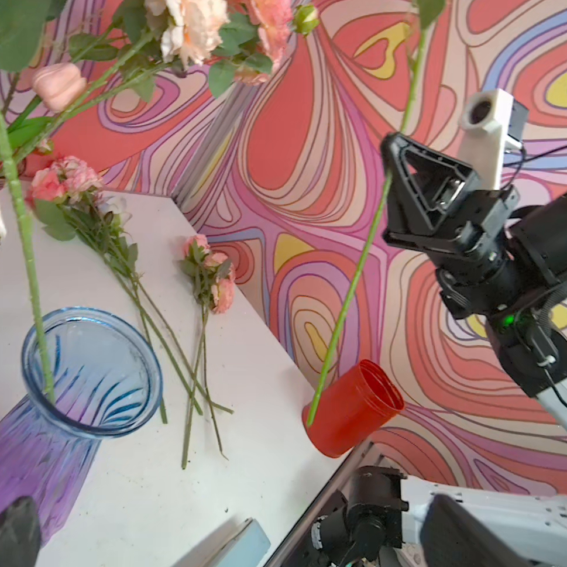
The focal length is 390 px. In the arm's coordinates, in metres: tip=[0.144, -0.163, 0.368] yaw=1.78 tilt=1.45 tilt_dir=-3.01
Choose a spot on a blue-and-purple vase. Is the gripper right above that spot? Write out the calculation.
Blue-and-purple vase: pixel (56, 414)
Going straight down, the gripper lands: below the picture
Error right in the picture: about -0.031 m
Error up in the picture: about 0.107 m
Picture right, in the arm's axes = (cos(yaw), sin(yaw)) = (cos(1.78), sin(1.78)) = (-0.208, 0.978)
Picture up, in the arm's axes = (-sin(yaw), cos(yaw)) = (-0.978, -0.208)
Move = error right * picture right + error up * picture up = -0.031 * (-0.208, 0.978) + 0.107 * (-0.978, -0.208) = (-0.098, -0.053) m
Target = tip + move = (0.144, -0.163) + (-0.098, -0.053) = (0.046, -0.216) m
Length of the move = sqrt((-0.098)^2 + (-0.053)^2) = 0.111 m
Lined up (within 0.02 m)? 0.111 >= 0.02, so no
